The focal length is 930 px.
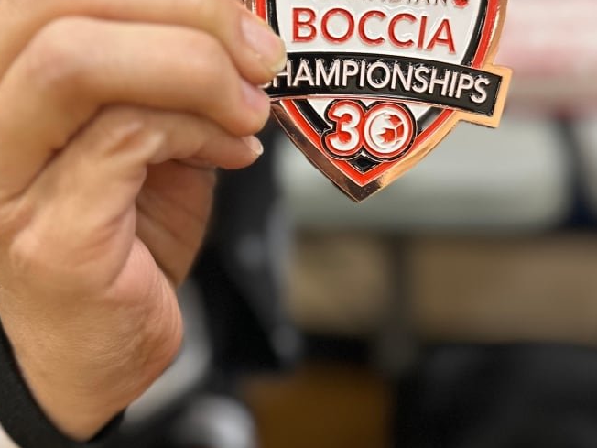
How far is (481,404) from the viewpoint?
106cm

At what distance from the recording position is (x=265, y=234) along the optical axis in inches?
30.4

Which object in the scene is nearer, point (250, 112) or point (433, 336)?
point (250, 112)

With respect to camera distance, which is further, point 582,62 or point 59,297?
point 582,62

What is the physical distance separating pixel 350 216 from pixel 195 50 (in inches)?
33.7

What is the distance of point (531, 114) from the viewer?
1.14 metres

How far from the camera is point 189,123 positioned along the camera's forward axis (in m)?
0.29

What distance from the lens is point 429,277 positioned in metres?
1.57

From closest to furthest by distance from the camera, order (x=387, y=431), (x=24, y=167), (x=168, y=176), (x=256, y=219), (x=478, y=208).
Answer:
(x=24, y=167) < (x=168, y=176) < (x=256, y=219) < (x=478, y=208) < (x=387, y=431)

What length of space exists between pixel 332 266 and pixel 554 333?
379 millimetres

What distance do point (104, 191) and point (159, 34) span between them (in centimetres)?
5

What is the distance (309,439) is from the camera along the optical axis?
1.52 metres

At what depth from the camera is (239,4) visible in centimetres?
29

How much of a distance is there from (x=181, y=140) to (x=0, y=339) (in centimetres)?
12

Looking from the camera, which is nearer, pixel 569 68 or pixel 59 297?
pixel 59 297

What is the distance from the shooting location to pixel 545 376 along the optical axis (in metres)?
1.06

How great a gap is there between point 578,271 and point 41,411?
131 cm

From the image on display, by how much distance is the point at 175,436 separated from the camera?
786 millimetres

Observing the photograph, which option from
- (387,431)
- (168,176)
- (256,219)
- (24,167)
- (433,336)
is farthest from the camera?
(433,336)

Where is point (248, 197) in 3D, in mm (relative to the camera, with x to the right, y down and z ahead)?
(-39, -21, 729)

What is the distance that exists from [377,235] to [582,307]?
0.36 meters

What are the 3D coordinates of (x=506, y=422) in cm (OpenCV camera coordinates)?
(22, 21, 101)

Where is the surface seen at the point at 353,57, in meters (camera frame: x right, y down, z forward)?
(0.02, -0.06, 0.32)
